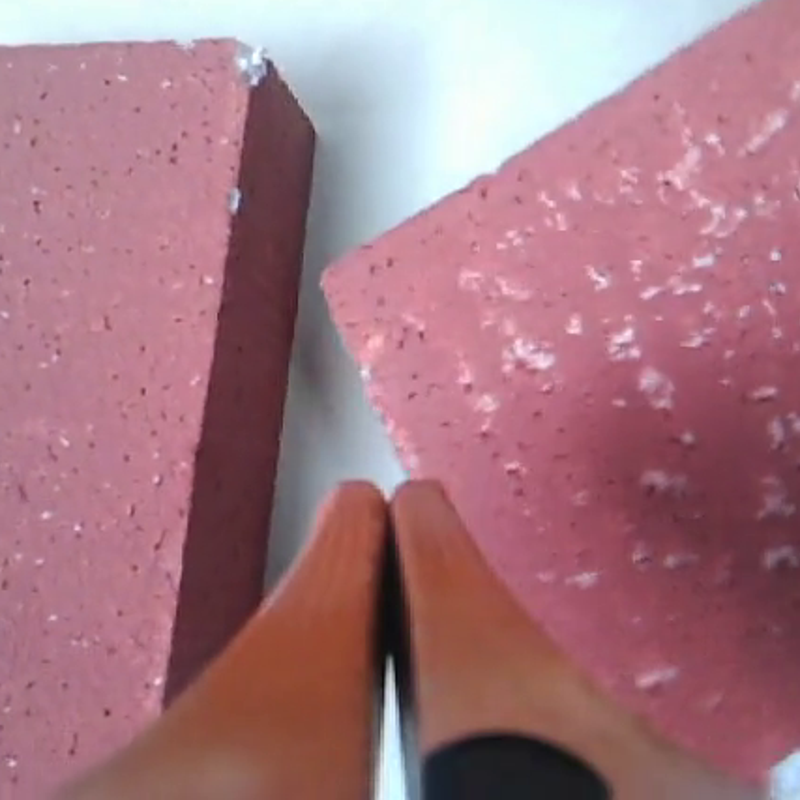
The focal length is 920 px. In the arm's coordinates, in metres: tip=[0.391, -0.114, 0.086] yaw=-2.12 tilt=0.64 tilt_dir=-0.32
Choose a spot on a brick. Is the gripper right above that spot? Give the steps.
Brick: at (40, 242)
Going straight down, the gripper lands at: (430, 553)
Error right in the picture ≈ -0.085 m
Error up in the picture ≈ 0.065 m
Picture right, in the arm's axes = (cos(yaw), sin(yaw)) = (cos(-2.12), sin(-2.12)) = (-0.522, -0.853)
Picture up, in the arm's axes = (-sin(yaw), cos(yaw)) = (0.853, -0.522)
Move = error right · picture right + error up · picture up = -0.085 · (-0.522, -0.853) + 0.065 · (0.853, -0.522) = (0.100, 0.039) m
New position = tip + move = (0.391, -0.114) + (0.100, 0.039) = (0.491, -0.075) m
Length of the move = √(0.100² + 0.039²) = 0.107 m
Lined up (within 0.02 m)? 0.107 ≥ 0.02, so no
